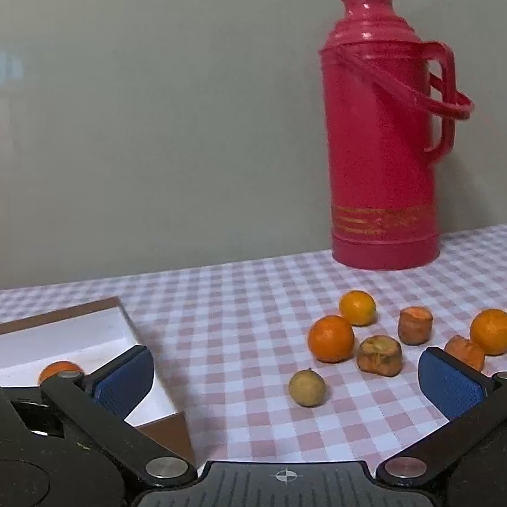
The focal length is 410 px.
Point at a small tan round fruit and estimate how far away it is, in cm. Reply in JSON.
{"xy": [306, 388], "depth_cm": 26.5}
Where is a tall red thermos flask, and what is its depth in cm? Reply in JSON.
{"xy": [379, 80], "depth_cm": 42.3}
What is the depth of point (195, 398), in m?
0.29
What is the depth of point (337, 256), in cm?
55.9
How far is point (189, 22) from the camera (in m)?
0.53
